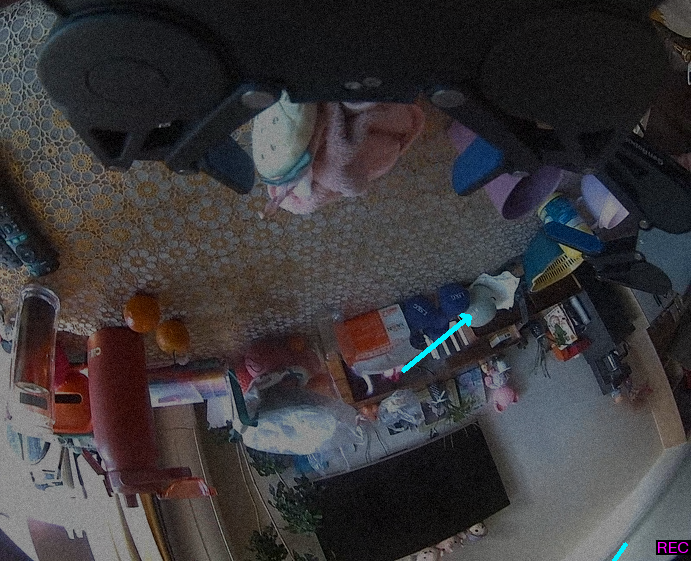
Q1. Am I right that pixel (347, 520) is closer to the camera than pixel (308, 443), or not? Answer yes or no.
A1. no

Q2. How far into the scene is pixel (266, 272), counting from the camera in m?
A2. 0.40m, roughly.

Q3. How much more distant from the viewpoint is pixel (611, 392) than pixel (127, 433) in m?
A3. Depth difference is 1.63m.

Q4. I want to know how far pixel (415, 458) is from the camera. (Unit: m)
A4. Close to 1.69m.

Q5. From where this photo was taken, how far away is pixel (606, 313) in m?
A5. About 2.07m from the camera.

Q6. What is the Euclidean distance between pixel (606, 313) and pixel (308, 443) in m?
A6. Roughly 2.73m.

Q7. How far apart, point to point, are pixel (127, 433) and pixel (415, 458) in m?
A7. The distance is about 1.81m.

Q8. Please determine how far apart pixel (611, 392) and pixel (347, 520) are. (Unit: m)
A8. Looks like 2.35m.

